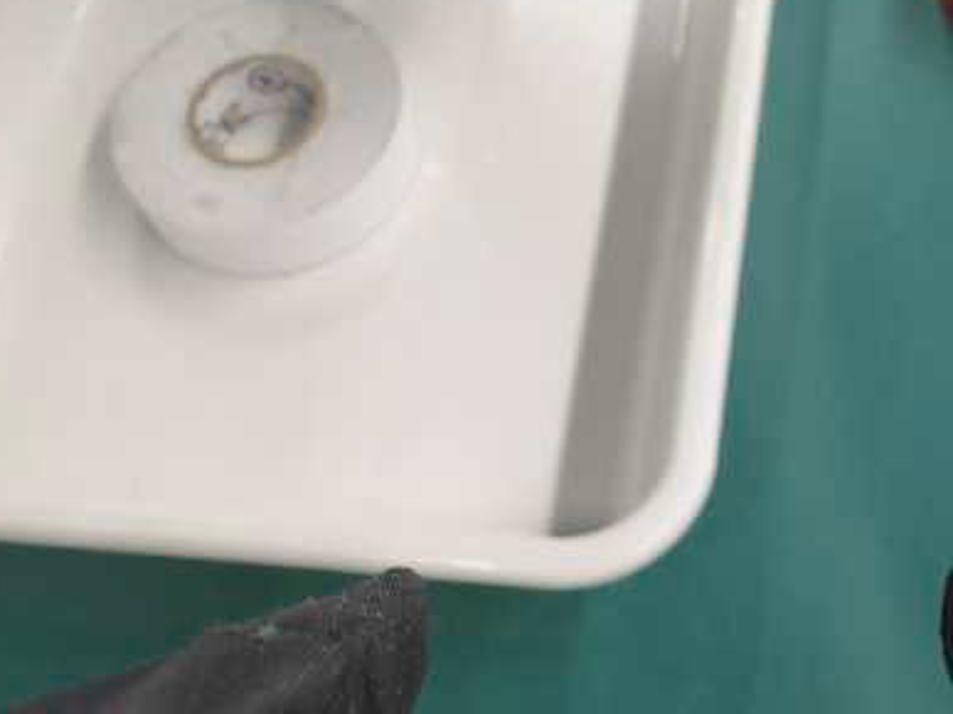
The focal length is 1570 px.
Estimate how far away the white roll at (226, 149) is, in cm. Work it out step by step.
True size ~ 7.2 cm
Endpoints: (121, 178), (402, 102)
Size in the image = sqrt((402 - 121)**2 + (178 - 102)**2) = 291 px
Distance from the camera = focal length * true size / size in the image = 1570 * 7.2 / 291 = 38.8 cm
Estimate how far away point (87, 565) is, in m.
0.375
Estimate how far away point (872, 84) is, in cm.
41.8
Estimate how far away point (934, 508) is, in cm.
36.6
